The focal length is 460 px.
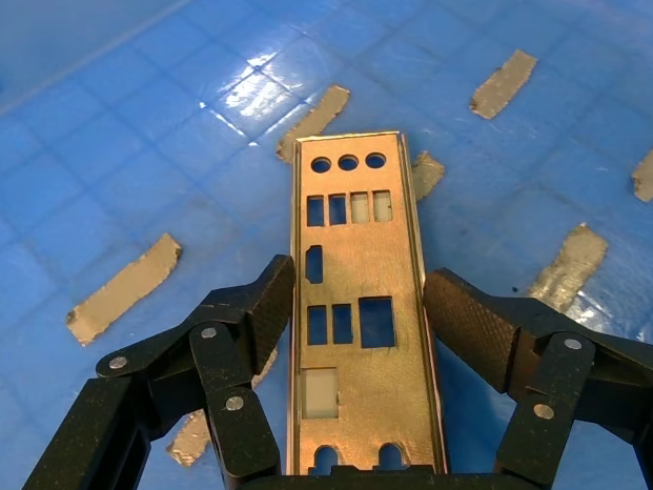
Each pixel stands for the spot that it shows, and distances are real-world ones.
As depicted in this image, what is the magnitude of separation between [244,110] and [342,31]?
63 millimetres

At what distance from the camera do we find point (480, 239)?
0.16m

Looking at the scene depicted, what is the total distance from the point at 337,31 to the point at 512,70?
81 millimetres

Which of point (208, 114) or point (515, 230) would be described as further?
point (208, 114)

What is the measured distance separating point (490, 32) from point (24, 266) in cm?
21.7

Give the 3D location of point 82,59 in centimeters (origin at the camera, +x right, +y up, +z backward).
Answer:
(-11.4, 8.7, -21.3)

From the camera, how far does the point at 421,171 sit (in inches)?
7.07

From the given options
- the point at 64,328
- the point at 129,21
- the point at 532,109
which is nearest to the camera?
the point at 64,328

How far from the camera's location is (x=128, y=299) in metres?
0.16

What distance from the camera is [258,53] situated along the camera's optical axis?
211mm

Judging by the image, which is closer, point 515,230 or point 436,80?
point 515,230

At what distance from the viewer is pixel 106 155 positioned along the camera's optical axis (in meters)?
0.19

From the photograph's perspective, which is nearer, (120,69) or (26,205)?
(26,205)

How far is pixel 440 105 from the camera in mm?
189

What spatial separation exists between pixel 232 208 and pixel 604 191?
0.14 meters

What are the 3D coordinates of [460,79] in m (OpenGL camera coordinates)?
(0.058, 0.072, -0.199)

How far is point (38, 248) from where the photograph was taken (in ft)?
0.55

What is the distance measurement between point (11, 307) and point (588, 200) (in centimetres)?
20.8

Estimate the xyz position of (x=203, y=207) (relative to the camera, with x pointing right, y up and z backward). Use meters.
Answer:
(-0.047, 0.014, -0.173)

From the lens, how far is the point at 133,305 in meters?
0.16

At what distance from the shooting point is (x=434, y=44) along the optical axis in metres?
0.21

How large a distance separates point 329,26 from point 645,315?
0.18m

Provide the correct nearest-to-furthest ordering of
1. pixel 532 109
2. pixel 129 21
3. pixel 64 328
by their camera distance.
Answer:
pixel 64 328 → pixel 532 109 → pixel 129 21
